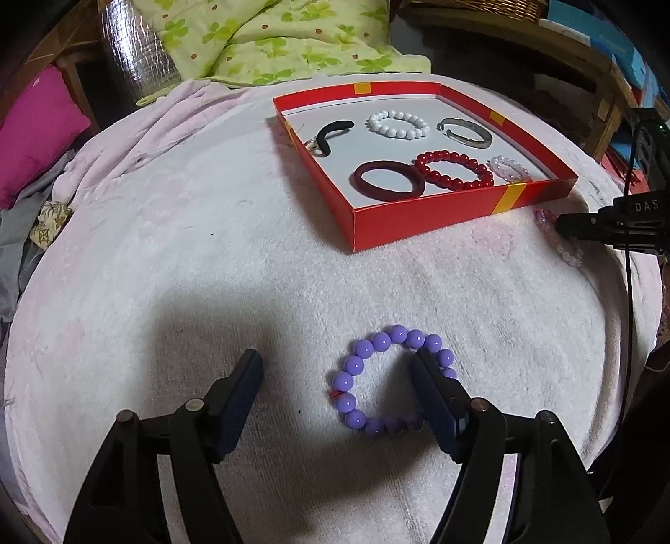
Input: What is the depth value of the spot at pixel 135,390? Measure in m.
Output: 0.113 meters.
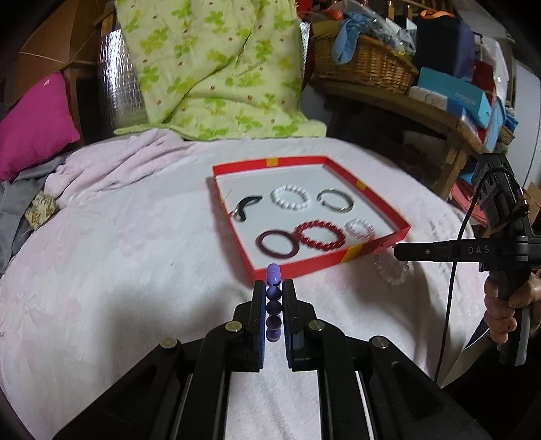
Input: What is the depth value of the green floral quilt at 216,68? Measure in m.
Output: 0.655 meters.
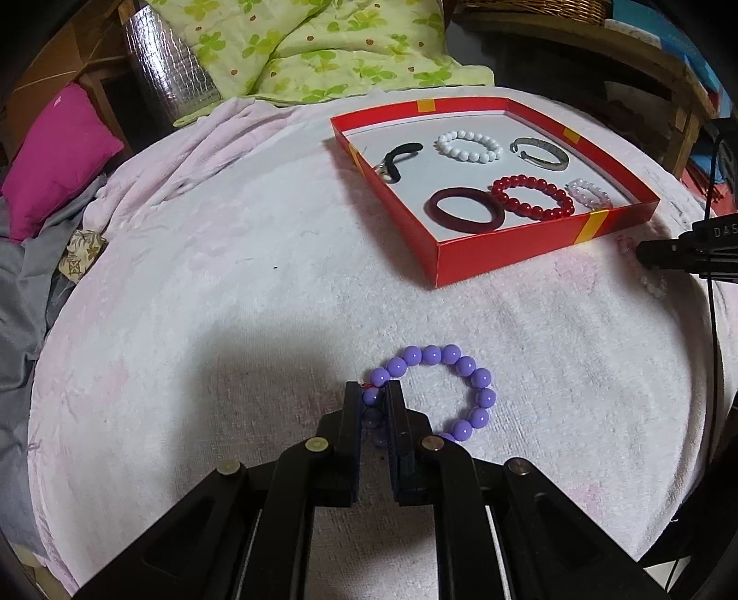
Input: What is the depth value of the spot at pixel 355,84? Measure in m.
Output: 0.490 meters.
